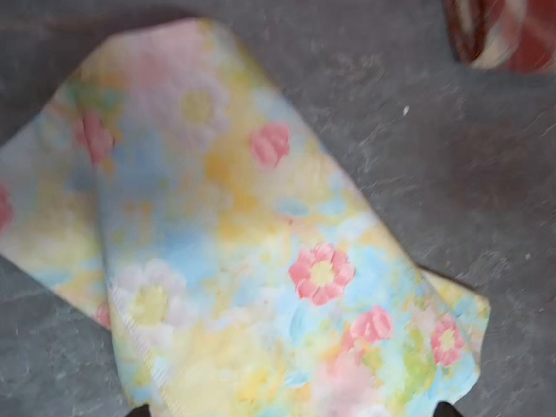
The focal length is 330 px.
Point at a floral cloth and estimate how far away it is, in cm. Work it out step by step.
Position in the image: (232, 249)
Edges: (124, 390), (347, 176)
Size in the image = sqrt((347 - 124)^2 + (390 - 176)^2) = 309 px
True size: about 20.9 cm
Depth = focal length * true size / size in the image = 330 * 20.9 / 309 = 22.3 cm
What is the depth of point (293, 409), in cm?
24.4
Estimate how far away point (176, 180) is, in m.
0.210
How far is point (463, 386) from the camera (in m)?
0.308
